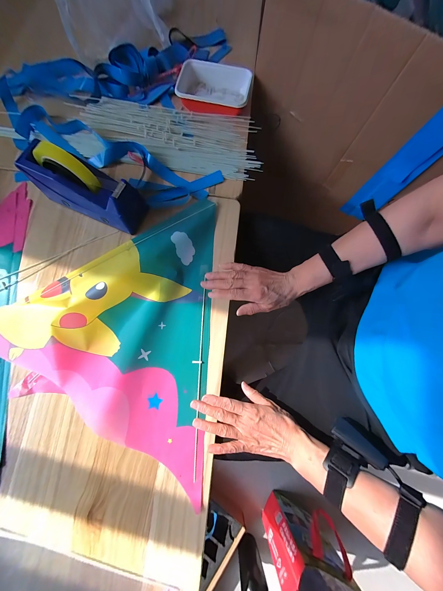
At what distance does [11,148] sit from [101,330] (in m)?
0.484

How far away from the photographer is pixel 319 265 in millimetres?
352

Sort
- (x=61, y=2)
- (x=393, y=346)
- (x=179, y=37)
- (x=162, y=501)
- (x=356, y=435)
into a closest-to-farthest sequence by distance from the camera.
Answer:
(x=393, y=346) → (x=356, y=435) → (x=162, y=501) → (x=61, y=2) → (x=179, y=37)

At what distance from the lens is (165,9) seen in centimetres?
64.7

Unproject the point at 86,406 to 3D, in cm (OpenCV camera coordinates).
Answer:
(-22.5, 18.4, 35.5)

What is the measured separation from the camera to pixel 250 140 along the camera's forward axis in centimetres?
53.9

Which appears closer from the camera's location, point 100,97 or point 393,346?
point 393,346

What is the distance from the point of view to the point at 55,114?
1.681 feet

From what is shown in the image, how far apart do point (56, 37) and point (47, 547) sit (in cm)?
142.6

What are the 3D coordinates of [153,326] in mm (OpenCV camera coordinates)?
(-127, 58, 400)

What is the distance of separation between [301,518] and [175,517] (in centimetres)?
59.7

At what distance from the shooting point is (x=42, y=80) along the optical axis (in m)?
0.538

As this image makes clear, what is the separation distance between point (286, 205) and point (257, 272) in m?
0.436

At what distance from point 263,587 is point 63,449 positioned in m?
0.750

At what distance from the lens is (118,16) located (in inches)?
23.76

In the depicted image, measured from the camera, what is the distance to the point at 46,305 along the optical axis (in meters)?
0.373

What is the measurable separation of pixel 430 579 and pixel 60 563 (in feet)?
1.580

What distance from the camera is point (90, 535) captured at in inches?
13.20

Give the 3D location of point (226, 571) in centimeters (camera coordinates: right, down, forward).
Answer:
(1.5, 91.7, 70.9)

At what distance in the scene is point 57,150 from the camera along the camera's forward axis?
0.349m

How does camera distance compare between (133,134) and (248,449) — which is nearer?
(248,449)

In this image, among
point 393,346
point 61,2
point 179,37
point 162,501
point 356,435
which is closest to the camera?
point 393,346

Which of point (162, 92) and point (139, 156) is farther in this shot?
point (162, 92)
